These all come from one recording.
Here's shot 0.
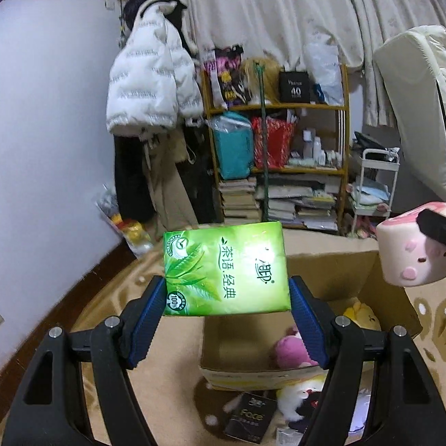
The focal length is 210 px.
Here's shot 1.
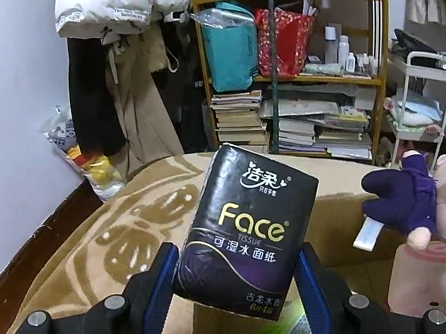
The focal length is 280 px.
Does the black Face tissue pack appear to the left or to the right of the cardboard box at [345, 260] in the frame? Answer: Left.
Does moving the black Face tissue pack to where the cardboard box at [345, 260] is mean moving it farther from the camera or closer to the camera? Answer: Farther.
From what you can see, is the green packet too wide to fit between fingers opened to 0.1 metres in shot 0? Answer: No.
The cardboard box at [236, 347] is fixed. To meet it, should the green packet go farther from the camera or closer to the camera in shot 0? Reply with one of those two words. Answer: Farther.
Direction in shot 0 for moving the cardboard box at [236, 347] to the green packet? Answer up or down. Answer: Up.
